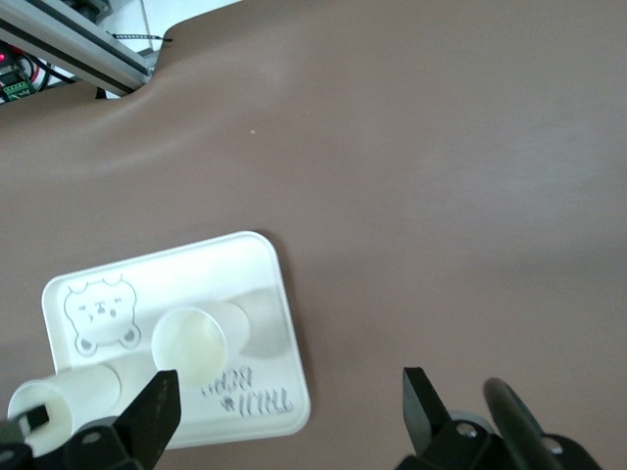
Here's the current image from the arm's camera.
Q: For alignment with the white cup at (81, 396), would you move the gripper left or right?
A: left
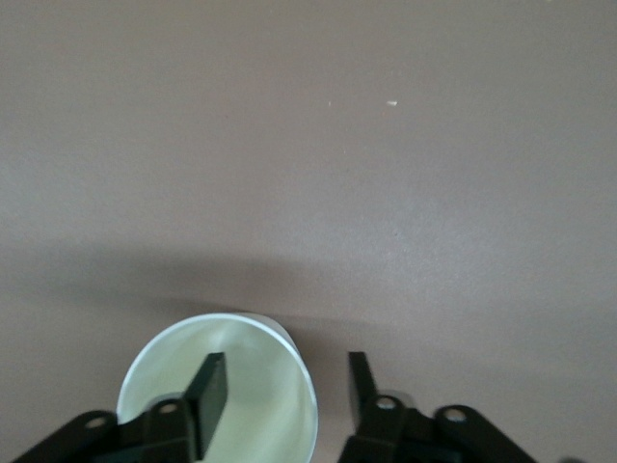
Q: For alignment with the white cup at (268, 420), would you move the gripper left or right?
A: left
